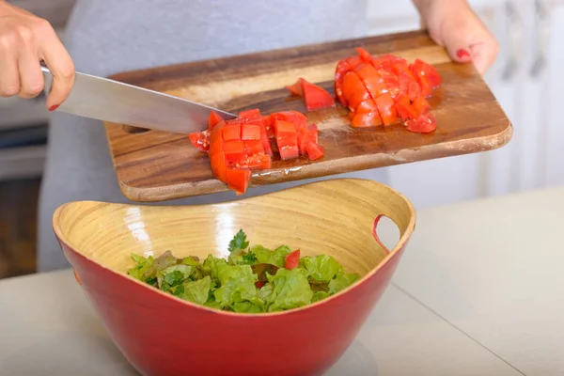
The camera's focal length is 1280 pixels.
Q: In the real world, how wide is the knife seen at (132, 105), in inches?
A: Approx. 1.4 inches
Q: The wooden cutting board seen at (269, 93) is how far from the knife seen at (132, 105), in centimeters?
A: Approx. 18.4 centimeters
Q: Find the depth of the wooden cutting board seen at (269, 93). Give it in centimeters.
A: Approx. 134.3 centimeters
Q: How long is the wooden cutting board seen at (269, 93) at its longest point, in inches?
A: Approx. 15.2 inches
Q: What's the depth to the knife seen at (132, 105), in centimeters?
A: Approx. 121.4 centimeters
